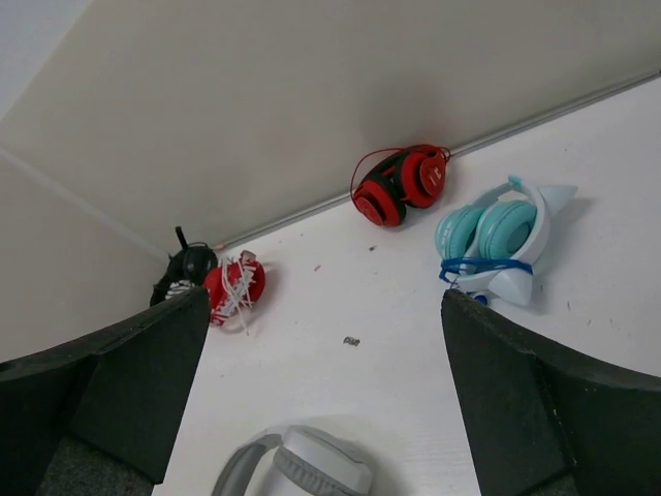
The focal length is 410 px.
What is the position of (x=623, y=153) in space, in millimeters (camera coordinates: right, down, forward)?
(371, -120, 524)

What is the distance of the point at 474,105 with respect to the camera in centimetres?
67.2

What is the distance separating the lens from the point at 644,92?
1.851 ft

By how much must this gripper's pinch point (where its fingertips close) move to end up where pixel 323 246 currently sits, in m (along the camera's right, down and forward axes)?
(-0.024, -0.017, 0.607)

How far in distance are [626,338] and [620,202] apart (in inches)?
7.03

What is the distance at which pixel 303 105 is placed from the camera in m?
0.707

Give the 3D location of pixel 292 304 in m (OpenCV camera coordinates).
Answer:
(-0.081, 0.103, 0.707)

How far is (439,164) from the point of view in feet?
2.097

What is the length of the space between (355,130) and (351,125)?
13 mm

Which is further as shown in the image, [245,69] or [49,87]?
[49,87]

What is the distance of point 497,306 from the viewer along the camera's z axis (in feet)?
1.618

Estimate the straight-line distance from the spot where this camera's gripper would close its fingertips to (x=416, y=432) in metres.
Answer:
0.374

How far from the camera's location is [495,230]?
474mm

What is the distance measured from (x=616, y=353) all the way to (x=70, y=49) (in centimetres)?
88.9

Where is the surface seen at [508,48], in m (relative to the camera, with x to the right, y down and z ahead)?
(0.250, -0.291, 0.594)

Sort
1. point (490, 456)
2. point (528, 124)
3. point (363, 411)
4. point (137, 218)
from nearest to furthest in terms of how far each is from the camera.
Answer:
point (490, 456)
point (363, 411)
point (528, 124)
point (137, 218)

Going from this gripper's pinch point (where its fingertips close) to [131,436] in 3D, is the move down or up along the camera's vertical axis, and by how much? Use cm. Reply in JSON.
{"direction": "down", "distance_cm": 2.6}

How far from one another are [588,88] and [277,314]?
62.5cm

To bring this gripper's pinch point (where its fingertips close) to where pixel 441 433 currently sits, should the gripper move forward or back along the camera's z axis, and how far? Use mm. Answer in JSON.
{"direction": "forward", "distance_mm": 292}

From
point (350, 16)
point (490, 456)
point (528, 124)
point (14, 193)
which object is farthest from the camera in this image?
point (14, 193)

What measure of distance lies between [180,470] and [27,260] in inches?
22.07

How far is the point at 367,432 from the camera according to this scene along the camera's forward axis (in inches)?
19.25

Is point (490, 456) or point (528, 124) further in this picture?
point (528, 124)

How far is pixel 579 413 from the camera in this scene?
0.208 ft

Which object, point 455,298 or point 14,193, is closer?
point 455,298

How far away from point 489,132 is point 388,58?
221 millimetres

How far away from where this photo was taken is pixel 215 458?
594 millimetres
